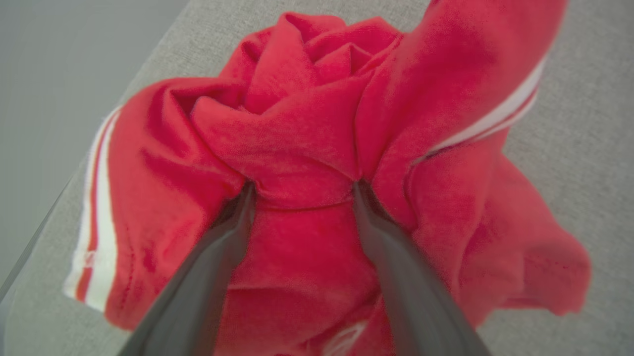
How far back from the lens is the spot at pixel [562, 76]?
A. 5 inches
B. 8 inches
A
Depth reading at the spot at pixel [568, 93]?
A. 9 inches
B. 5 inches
B
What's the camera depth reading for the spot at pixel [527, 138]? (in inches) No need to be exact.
5 inches.
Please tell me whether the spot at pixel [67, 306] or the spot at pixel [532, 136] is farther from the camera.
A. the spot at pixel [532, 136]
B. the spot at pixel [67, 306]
B
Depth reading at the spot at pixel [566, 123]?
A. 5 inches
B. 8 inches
A
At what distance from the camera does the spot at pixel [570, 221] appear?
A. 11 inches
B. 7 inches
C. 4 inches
C
